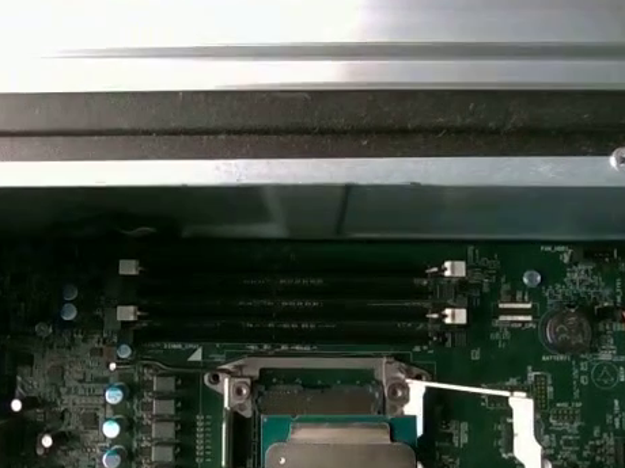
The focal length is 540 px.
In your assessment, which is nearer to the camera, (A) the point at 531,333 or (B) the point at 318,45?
(A) the point at 531,333

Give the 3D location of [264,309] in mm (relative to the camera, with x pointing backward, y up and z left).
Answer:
(-245, -35, 22)

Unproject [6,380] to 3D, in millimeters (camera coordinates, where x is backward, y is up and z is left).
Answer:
(-243, -69, 144)

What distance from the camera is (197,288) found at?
0.813 feet

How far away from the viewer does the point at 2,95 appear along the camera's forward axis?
0.106 metres

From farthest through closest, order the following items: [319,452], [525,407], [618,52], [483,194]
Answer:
[618,52] > [525,407] > [483,194] > [319,452]

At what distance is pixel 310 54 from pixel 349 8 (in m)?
0.032

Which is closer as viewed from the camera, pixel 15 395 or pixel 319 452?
pixel 319 452

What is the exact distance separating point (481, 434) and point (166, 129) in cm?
20.3

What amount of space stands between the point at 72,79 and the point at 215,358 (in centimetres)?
16.6

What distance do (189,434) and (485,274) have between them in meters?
0.155

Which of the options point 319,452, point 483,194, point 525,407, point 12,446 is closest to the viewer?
point 319,452

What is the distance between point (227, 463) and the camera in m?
0.230

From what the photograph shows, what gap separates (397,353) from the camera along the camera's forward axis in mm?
243

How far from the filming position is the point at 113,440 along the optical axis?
0.238m

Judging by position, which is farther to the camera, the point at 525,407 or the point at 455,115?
the point at 525,407

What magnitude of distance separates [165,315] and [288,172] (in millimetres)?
162

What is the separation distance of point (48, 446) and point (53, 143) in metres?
0.189

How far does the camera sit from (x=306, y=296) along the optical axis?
0.806 feet

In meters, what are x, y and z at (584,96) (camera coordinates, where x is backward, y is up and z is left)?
(-0.104, 0.026, -0.052)

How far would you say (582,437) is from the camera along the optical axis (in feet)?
0.782

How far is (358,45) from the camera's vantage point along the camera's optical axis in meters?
0.286

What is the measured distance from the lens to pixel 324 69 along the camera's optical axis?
0.932 feet
